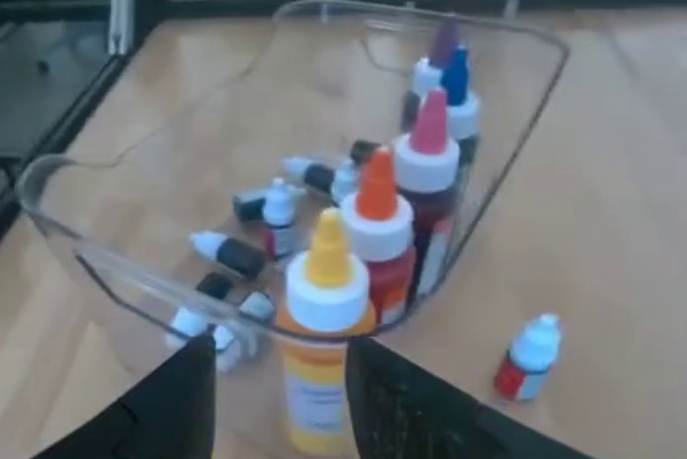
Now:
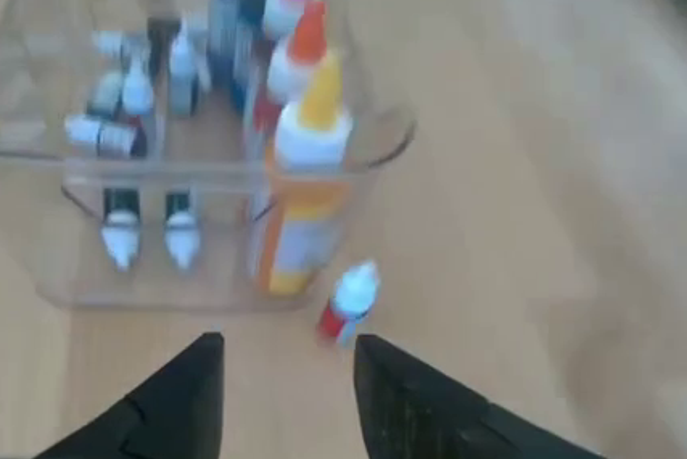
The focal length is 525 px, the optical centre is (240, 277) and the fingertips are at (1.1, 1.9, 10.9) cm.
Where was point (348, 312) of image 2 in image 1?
[530, 364]
